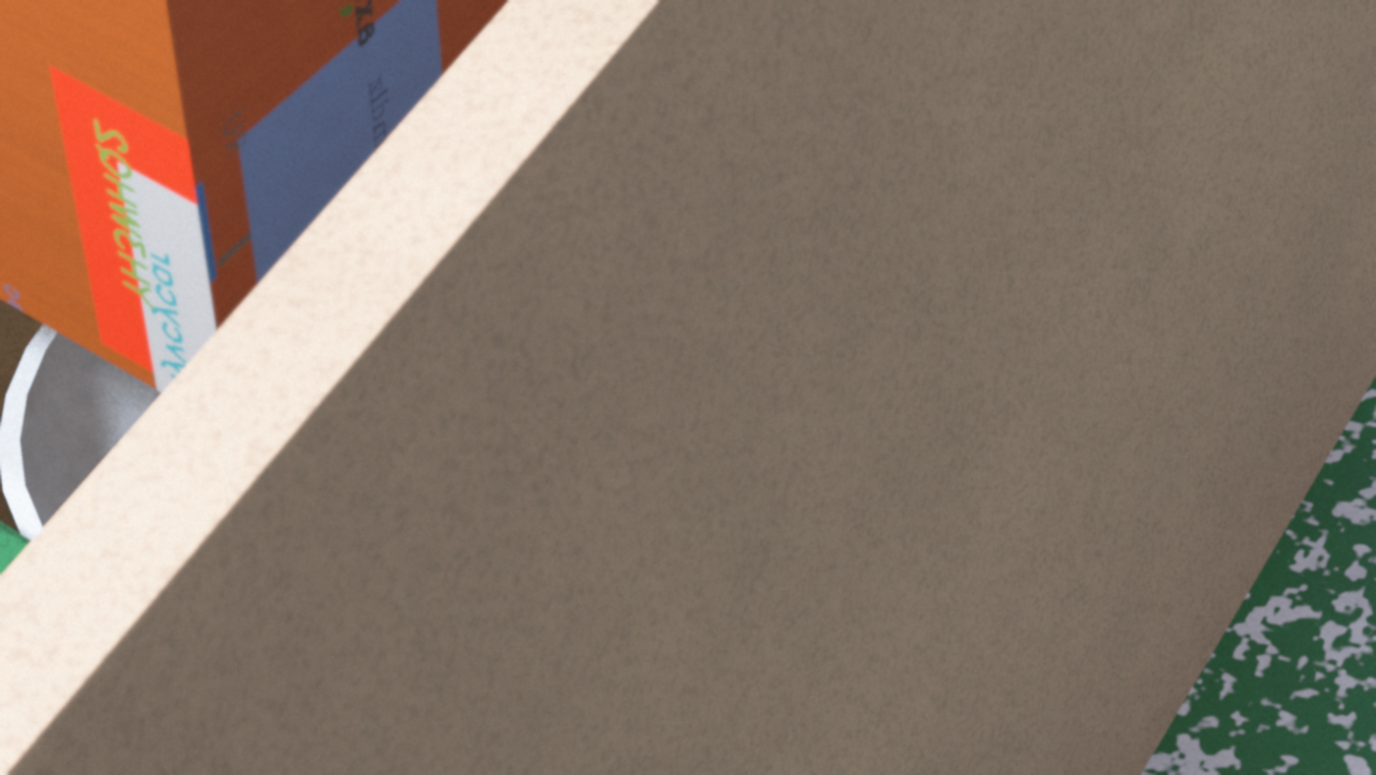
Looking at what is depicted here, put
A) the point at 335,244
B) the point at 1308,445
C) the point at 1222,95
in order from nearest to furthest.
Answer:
the point at 335,244
the point at 1222,95
the point at 1308,445

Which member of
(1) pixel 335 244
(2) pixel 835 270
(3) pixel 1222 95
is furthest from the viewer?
(3) pixel 1222 95

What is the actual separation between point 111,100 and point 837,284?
0.083 metres

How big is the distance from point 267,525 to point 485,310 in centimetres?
3.4

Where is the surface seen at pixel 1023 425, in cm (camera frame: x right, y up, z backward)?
(4.3, -0.5, -45.9)

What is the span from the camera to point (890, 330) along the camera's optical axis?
1.354 ft

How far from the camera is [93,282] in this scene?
1.313 feet

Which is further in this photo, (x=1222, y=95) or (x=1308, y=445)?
(x=1308, y=445)

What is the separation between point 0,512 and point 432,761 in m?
0.260

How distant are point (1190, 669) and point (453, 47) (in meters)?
0.199

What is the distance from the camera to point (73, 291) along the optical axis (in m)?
0.404

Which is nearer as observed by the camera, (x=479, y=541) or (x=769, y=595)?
(x=479, y=541)

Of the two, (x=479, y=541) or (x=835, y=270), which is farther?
(x=835, y=270)

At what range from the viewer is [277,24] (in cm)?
37.3

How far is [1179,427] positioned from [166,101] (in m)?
0.198

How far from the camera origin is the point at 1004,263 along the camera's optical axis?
1.437 ft

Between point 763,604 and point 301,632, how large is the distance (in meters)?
0.097

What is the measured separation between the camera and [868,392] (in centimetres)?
41.2

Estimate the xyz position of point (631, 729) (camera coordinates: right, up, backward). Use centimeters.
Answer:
(-0.6, -3.7, -38.1)

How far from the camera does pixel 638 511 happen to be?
1.207ft

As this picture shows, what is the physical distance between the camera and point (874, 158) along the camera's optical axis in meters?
0.395

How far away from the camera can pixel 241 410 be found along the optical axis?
308 mm

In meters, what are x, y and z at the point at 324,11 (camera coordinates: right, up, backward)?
(-0.039, 0.040, -0.379)
